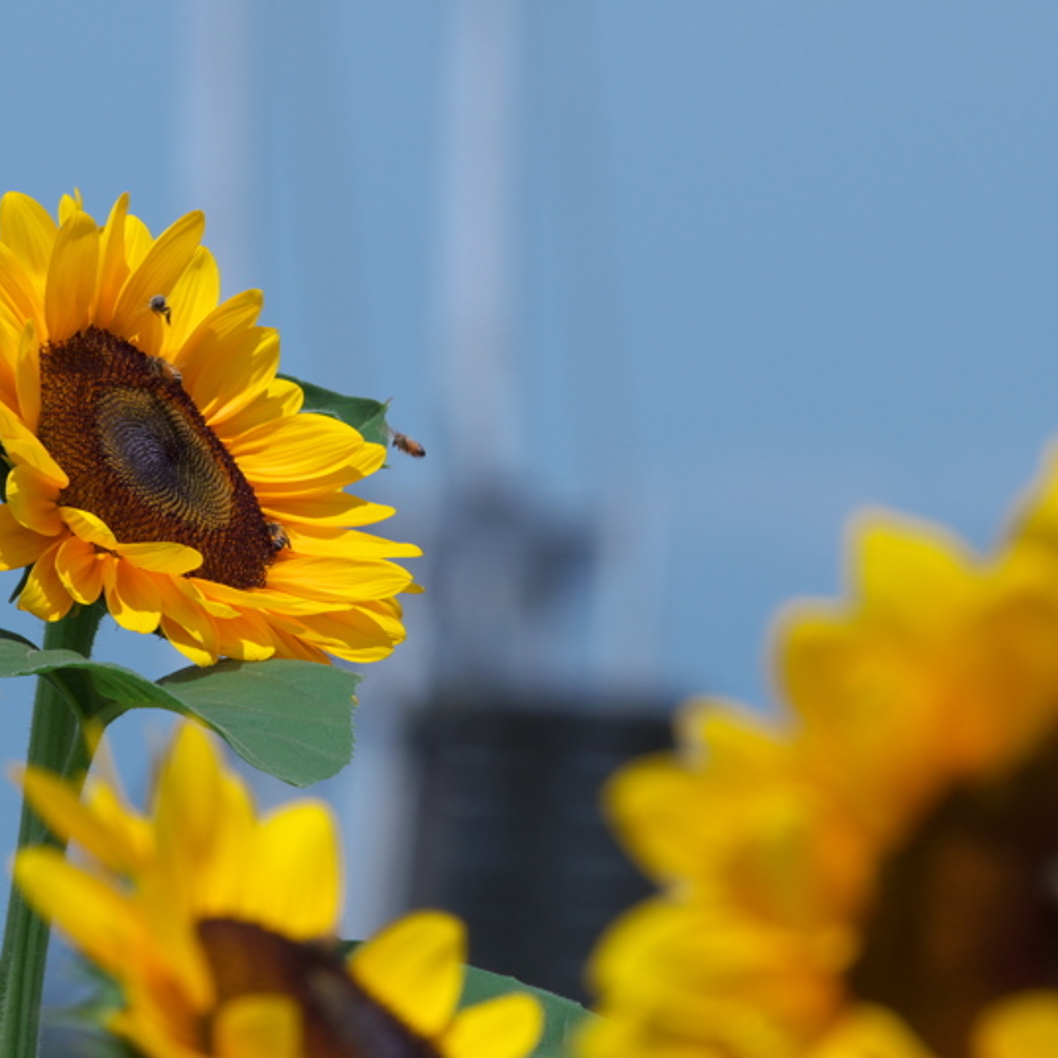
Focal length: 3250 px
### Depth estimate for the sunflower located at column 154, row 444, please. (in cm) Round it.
Approximately 101 centimeters.

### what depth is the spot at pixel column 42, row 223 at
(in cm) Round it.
Estimated at 100 centimeters.

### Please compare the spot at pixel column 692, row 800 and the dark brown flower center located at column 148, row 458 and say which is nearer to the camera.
The spot at pixel column 692, row 800 is the nearer one.

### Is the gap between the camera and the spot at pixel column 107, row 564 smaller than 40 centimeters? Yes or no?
No

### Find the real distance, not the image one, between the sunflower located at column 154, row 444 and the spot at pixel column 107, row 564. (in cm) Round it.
Roughly 8 centimeters in a straight line.

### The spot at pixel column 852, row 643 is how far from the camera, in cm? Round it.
About 57 centimeters from the camera.

